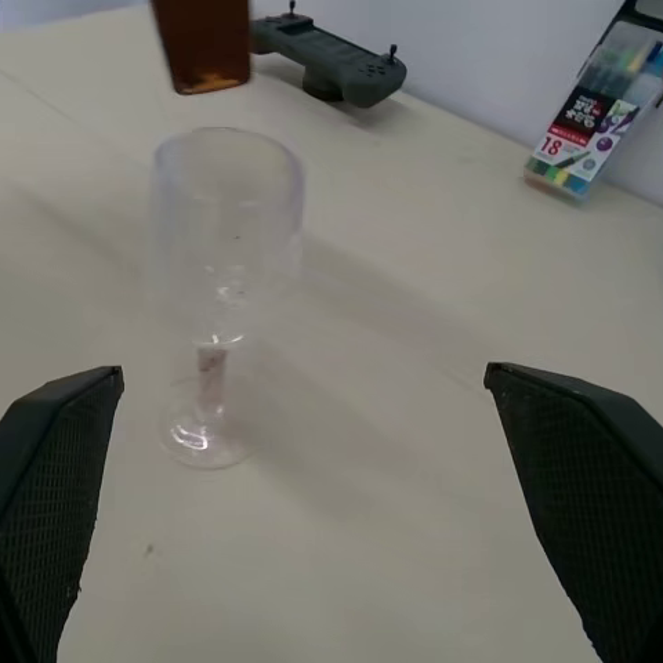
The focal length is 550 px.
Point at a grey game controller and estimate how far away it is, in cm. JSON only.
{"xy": [343, 72], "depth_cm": 59.5}
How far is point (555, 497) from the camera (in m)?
0.08
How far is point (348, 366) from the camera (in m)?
0.37
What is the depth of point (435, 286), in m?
0.44
